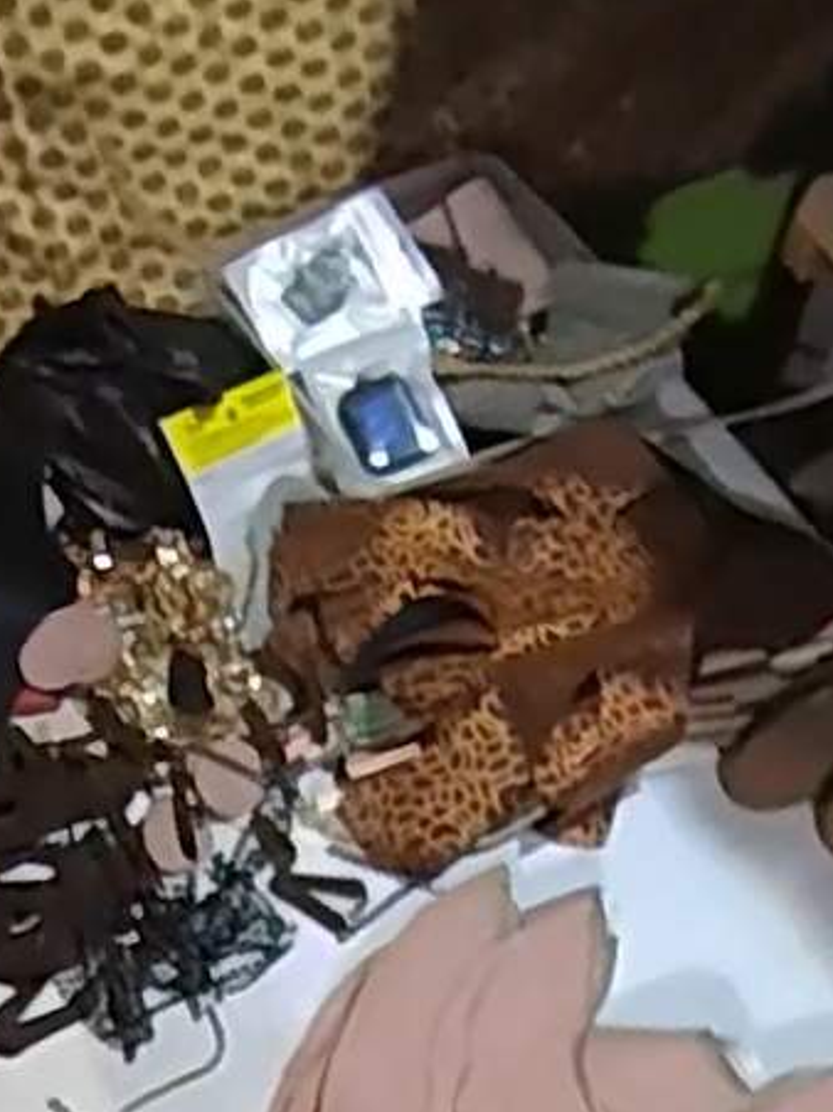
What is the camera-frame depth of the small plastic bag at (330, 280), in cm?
85.6
